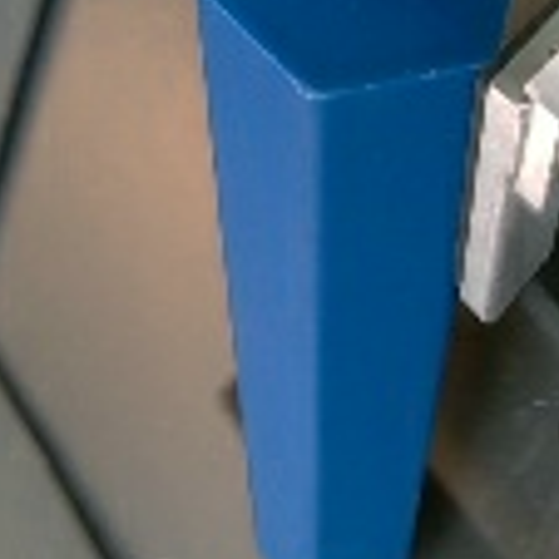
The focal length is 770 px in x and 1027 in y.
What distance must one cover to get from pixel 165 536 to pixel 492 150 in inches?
10.80

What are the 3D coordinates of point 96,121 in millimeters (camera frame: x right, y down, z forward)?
(-81, -53, 355)

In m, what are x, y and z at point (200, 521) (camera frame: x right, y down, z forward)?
(-0.034, 0.079, 0.338)

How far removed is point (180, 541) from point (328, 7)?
0.869 ft

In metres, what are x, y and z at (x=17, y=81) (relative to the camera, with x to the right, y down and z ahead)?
(-0.122, -0.070, 0.376)

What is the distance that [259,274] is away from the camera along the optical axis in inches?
5.65

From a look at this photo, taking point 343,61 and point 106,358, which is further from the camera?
point 106,358

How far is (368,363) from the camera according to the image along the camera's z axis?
143 mm

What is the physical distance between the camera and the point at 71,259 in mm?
373

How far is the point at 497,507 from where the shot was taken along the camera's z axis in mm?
245

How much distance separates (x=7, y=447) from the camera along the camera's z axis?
39.4 centimetres

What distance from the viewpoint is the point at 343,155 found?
0.111 metres

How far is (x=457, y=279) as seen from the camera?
0.444 ft

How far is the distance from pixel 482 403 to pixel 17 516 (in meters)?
0.240

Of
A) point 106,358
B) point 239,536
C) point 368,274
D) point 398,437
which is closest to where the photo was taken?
point 368,274

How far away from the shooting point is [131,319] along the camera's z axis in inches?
13.86

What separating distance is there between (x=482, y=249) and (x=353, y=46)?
0.034m

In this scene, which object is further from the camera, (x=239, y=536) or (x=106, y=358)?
(x=106, y=358)

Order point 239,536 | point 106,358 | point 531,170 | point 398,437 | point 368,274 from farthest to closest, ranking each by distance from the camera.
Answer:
point 106,358 → point 239,536 → point 398,437 → point 368,274 → point 531,170

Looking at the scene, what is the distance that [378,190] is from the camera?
117 mm

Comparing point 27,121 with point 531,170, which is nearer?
point 531,170

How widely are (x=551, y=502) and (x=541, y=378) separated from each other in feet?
0.098

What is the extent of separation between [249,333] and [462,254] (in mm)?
49
